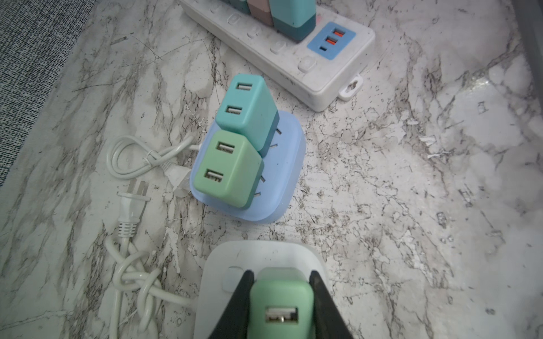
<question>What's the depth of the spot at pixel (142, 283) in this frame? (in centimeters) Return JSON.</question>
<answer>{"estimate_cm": 18.4}</answer>
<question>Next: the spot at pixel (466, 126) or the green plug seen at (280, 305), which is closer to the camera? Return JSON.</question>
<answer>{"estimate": "green plug seen at (280, 305)"}</answer>
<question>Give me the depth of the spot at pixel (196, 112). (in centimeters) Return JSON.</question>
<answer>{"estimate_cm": 23.4}</answer>
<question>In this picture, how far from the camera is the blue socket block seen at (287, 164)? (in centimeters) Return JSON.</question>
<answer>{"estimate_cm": 15.2}</answer>
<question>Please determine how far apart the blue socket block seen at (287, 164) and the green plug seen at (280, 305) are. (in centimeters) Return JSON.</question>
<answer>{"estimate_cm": 9.6}</answer>
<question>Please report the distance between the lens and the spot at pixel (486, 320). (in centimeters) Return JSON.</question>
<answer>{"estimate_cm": 11.9}</answer>
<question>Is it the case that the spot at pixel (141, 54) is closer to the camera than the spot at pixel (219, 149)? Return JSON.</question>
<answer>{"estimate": false}</answer>
